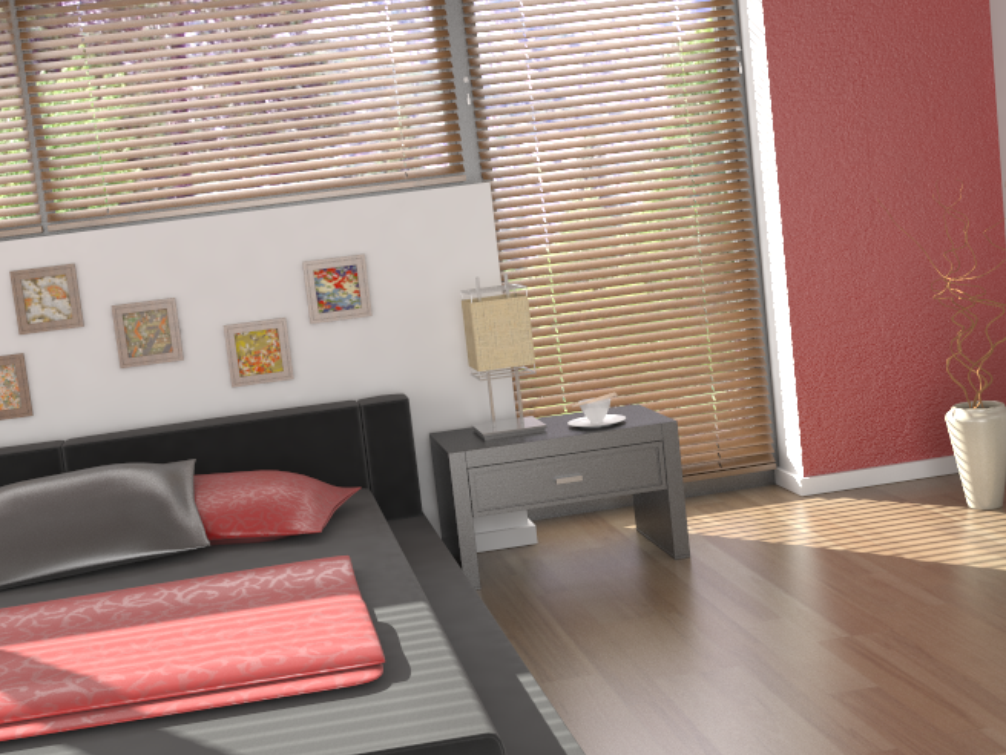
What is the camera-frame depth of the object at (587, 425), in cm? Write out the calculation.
Edge pixels: (566, 424), (626, 419)
Real span across the line of sight ≈ 18.5 cm
Span in the image = √((626 - 566)² + (424 - 419)²) = 60 px
Focal length ≈ 1360 px
Depth = focal length × real span / span in the image = 1360 × 18.5 / 60 = 419.3 cm
